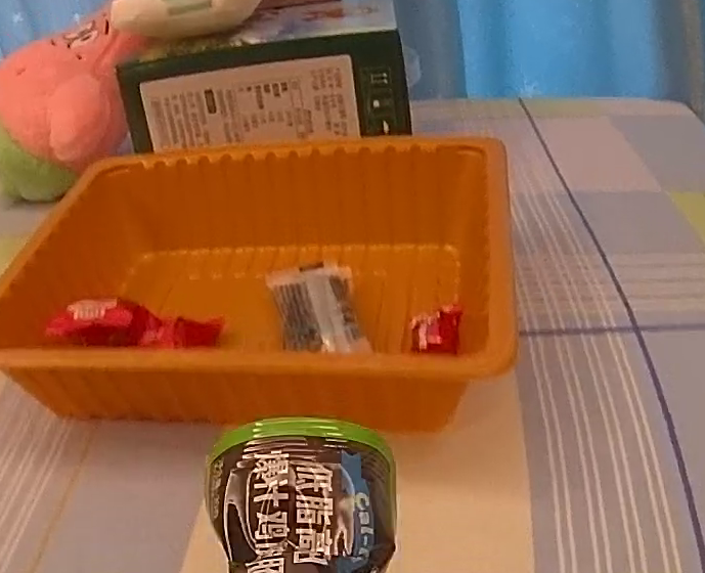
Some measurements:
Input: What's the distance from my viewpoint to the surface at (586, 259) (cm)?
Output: 46.9 cm.
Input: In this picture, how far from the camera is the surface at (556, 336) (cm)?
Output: 40.7 cm.
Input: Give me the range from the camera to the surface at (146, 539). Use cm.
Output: 31.4 cm.
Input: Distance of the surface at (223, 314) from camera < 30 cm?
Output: No.
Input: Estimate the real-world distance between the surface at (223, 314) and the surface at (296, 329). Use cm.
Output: 6.9 cm.
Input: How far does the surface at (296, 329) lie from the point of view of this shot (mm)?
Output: 397 mm.
